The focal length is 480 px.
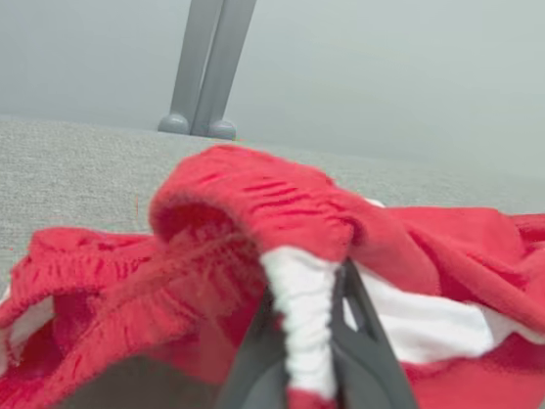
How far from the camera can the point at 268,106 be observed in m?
0.70

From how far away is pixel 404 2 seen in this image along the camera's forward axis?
663 millimetres

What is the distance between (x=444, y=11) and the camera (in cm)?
68.9

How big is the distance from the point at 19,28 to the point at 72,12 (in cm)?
6.1

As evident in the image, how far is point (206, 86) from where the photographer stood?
65.6 cm

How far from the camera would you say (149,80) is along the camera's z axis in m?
0.63

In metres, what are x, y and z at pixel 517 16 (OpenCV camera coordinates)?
(0.375, -0.289, 0.729)

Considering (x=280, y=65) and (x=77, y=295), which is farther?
(x=280, y=65)

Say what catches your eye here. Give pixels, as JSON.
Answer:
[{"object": "elastic waistband", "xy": [255, 190]}]

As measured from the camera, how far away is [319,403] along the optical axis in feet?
0.23

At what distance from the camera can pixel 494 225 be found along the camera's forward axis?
23.1cm

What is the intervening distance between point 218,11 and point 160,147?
322 millimetres

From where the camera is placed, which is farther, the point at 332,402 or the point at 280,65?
the point at 280,65

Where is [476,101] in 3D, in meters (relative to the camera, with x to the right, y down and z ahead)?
(0.350, -0.177, 0.810)

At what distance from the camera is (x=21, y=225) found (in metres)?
0.23

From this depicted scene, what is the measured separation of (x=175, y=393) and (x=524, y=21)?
0.79 metres

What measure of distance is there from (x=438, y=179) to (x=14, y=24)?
48.1 centimetres

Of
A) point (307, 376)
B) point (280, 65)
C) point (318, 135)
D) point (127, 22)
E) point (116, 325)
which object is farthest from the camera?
point (318, 135)
